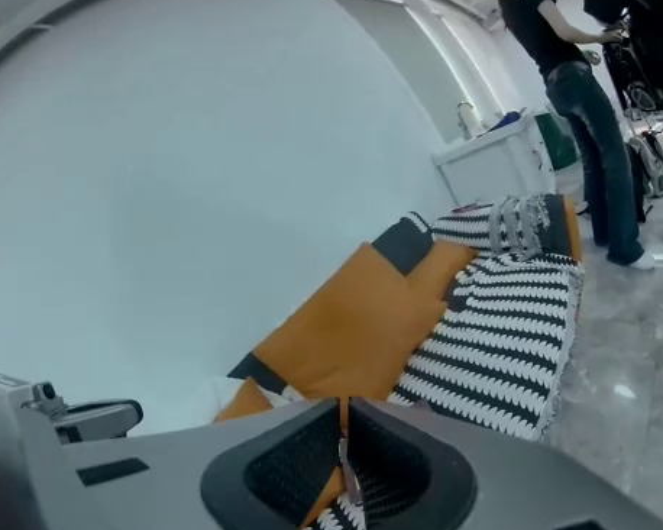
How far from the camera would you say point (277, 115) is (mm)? 809 millimeters.
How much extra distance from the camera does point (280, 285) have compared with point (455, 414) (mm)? 393 millimeters.
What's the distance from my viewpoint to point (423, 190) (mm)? 1108 millimeters.
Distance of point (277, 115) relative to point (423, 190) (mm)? 794 millimeters.
